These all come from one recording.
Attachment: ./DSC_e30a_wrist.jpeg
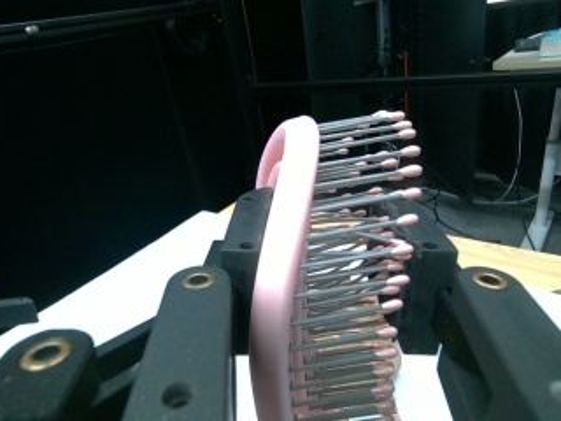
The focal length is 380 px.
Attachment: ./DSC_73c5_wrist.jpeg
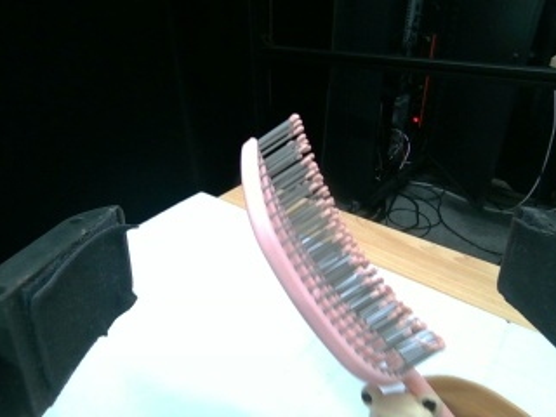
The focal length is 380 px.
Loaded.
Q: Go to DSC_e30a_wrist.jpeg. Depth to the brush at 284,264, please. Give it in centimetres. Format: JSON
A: {"result_cm": 7.4}
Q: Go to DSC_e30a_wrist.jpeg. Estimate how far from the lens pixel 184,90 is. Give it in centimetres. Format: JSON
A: {"result_cm": 142.6}
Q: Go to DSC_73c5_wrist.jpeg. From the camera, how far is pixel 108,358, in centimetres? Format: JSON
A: {"result_cm": 30.3}
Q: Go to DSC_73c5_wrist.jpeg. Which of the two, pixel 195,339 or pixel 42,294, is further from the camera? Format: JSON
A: {"result": "pixel 195,339"}
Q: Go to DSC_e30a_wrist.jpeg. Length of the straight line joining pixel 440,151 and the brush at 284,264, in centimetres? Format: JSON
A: {"result_cm": 192.8}
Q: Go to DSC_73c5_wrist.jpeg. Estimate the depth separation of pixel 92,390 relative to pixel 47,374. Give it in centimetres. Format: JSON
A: {"result_cm": 21.8}
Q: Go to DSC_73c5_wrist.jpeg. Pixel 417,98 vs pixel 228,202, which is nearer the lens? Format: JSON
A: {"result": "pixel 228,202"}
